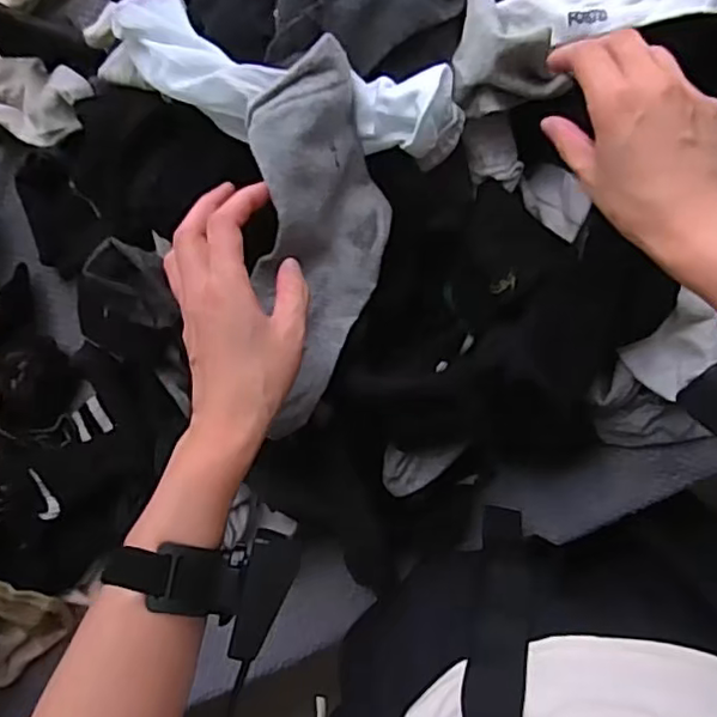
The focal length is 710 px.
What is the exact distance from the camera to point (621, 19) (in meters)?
0.463

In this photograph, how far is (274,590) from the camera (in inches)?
15.53

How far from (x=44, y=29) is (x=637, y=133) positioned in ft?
1.523

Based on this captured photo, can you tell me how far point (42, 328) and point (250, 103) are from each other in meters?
0.337

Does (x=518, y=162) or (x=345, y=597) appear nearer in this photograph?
(x=518, y=162)

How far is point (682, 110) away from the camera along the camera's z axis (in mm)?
375

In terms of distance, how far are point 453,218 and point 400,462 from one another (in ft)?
0.617

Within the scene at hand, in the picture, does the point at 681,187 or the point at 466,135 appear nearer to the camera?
the point at 681,187

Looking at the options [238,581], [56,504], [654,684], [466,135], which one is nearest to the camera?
[654,684]

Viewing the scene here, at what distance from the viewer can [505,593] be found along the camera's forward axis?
0.442 m

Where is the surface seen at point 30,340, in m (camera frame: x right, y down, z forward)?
(-0.299, -0.013, 0.647)

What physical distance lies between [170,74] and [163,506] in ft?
0.906

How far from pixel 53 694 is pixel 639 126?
41.4cm

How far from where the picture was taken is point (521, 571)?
1.563 ft

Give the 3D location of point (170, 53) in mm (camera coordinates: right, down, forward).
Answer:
(-120, -192, 467)

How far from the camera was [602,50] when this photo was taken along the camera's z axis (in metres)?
0.397

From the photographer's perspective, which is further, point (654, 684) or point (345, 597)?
point (345, 597)

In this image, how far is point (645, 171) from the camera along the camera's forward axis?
374 millimetres

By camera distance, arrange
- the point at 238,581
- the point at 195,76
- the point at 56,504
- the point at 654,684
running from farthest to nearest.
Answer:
the point at 56,504, the point at 195,76, the point at 238,581, the point at 654,684

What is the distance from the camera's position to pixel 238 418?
15.22 inches

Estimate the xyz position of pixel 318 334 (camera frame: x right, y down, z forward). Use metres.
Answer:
(-0.027, -0.014, 0.484)

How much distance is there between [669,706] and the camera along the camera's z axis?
32.7cm

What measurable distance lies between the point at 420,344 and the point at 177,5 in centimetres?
28.5
